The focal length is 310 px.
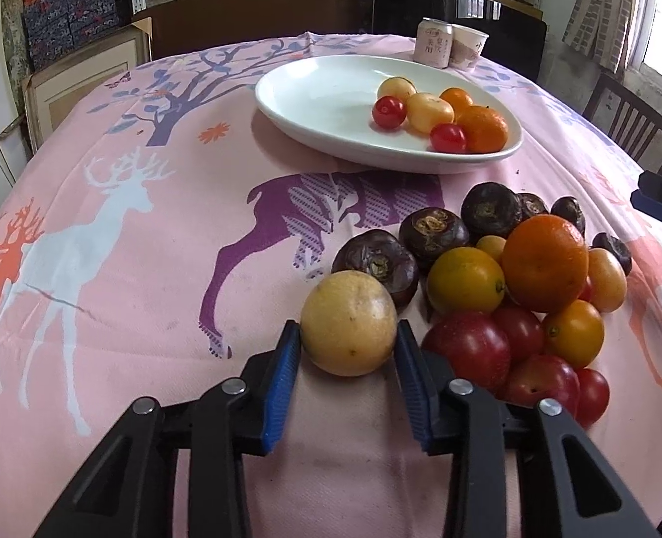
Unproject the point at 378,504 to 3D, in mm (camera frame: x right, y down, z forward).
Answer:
(17, 92, 92)

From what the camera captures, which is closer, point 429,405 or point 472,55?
point 429,405

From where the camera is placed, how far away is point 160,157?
227mm

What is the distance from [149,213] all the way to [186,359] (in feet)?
0.373

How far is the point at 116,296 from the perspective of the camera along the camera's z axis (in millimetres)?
142

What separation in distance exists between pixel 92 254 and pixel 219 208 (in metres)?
0.097

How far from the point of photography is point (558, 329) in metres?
0.111

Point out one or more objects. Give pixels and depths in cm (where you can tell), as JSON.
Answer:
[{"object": "paper cup", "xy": [469, 46], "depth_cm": 39.2}, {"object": "white plate", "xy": [311, 101], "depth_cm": 27.5}, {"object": "pale yellow round fruit", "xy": [348, 323], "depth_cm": 10.2}, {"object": "can", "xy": [433, 42], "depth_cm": 39.1}, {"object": "wooden chair", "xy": [634, 126]}]

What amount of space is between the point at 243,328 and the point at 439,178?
0.176 metres

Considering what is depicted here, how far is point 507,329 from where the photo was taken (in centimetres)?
11.6

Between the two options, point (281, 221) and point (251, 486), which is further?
point (281, 221)

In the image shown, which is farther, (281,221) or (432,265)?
(281,221)

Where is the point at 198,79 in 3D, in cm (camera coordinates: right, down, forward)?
(-19.7, -27.1, 35.2)

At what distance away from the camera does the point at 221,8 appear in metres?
0.768

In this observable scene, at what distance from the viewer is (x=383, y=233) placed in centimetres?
15.0

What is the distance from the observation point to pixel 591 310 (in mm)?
109

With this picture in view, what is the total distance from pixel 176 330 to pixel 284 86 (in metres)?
0.252

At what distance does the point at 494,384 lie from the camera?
0.327 ft
